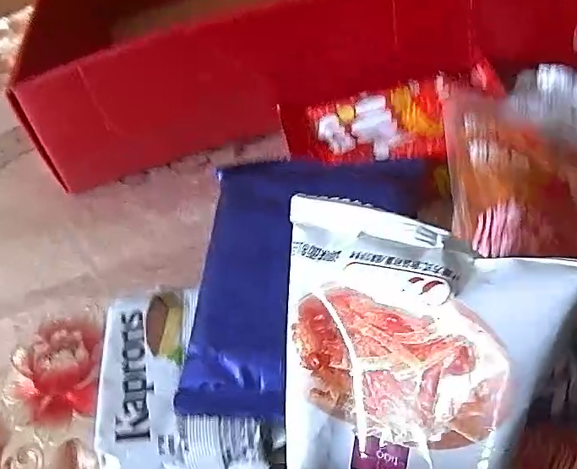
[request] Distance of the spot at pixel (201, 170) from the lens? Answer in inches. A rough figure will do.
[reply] 12 inches
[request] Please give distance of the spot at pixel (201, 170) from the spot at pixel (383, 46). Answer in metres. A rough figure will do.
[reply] 0.10 metres
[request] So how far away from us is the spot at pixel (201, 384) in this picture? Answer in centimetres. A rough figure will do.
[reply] 19 centimetres
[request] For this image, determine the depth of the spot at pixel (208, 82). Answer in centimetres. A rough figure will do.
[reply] 27 centimetres
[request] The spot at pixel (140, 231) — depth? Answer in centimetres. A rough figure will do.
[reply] 27 centimetres
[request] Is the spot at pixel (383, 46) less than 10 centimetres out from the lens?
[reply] no
